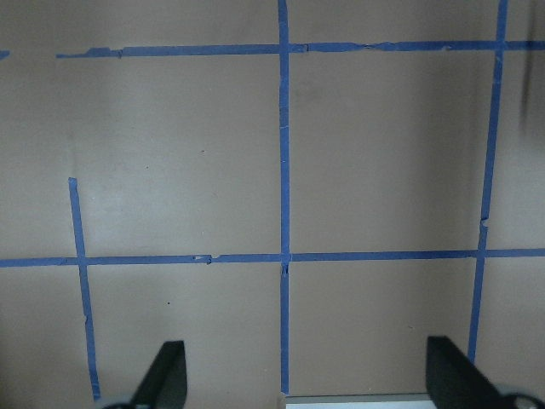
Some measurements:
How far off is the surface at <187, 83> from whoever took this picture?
43.9 cm.
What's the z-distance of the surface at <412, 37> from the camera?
43.2 cm.
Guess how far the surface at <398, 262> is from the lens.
48.3 cm.
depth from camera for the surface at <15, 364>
50.5 cm.
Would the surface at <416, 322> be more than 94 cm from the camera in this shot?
No.
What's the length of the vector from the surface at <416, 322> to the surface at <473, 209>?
15.7 cm.
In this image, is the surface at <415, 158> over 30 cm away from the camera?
Yes.
